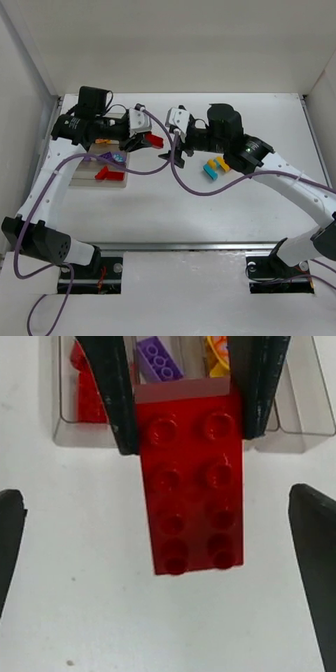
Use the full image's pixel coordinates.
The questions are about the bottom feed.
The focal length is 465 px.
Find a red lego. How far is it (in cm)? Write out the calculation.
Position in the image: (192, 493)
Edges: (143, 480), (242, 474)
Size in the image = √((242 - 143)² + (480 - 474)²) = 99 px
True size ≈ 3.1 cm
Distance = focal length × true size / size in the image = 465 × 3.1 / 99 = 14.6 cm
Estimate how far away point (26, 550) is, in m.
0.42
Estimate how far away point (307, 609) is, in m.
0.49
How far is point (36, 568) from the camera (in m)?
0.42
